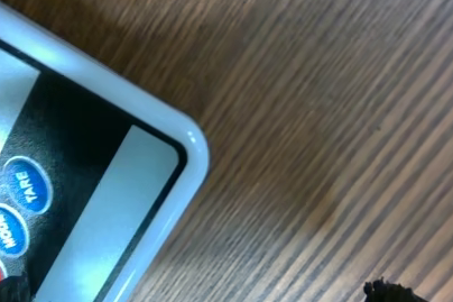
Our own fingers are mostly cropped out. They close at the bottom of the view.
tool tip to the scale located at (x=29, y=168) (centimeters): 6
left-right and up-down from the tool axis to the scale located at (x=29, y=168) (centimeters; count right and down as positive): (-4, -3)
